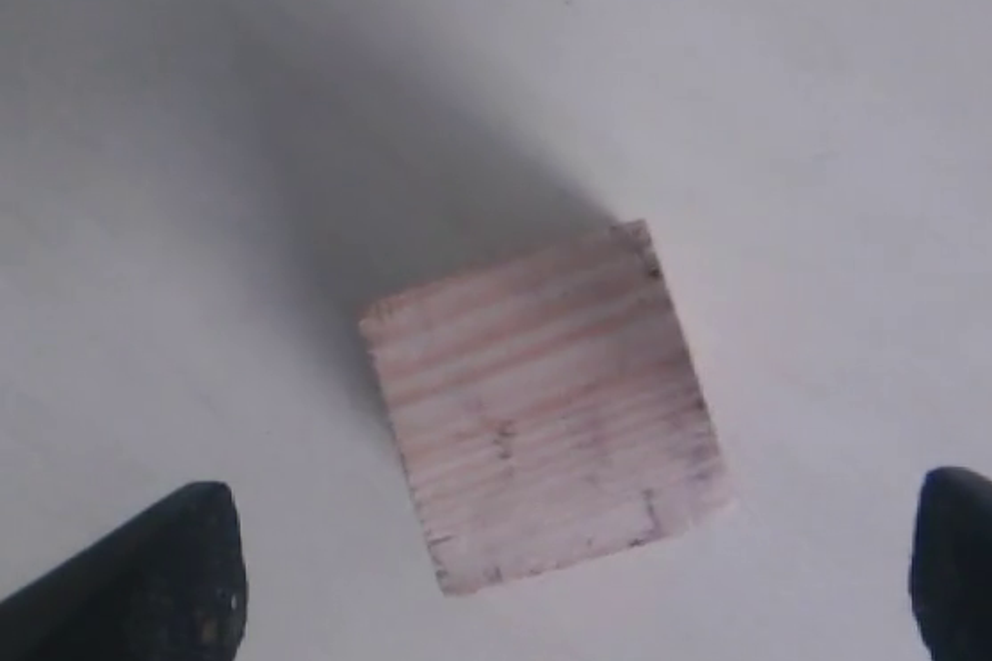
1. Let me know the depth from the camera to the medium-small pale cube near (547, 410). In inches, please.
5.5 in
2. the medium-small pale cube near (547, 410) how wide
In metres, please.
0.048 m
